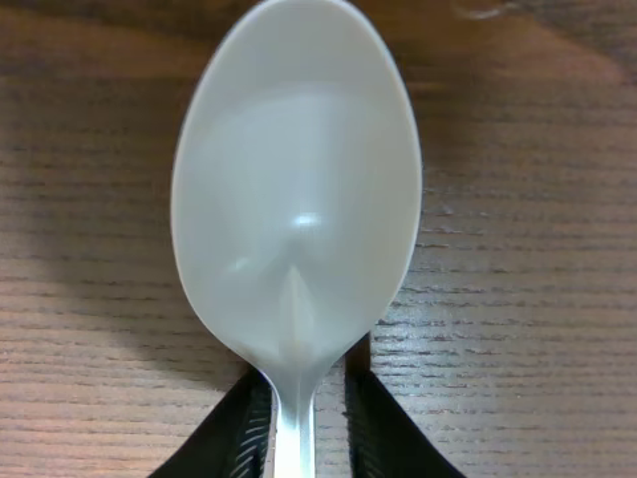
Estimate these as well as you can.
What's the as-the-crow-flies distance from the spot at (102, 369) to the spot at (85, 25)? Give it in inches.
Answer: 2.6in.
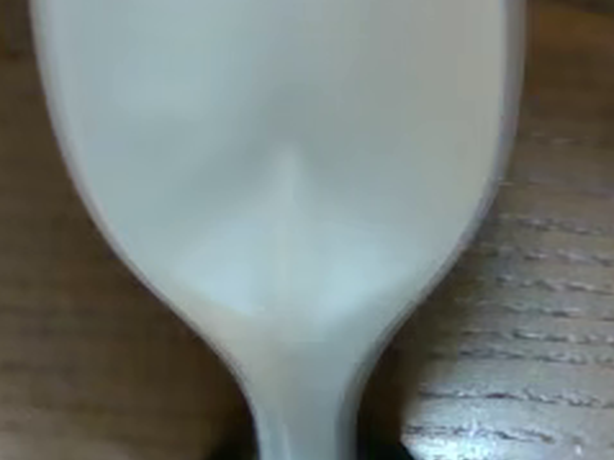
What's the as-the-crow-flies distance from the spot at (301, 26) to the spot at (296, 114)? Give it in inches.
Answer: 0.3in.
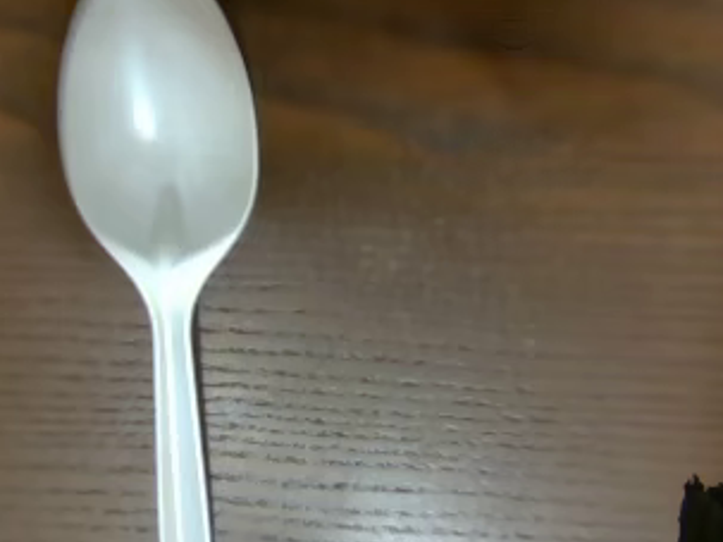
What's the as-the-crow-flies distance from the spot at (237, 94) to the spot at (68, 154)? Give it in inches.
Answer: 1.4in.
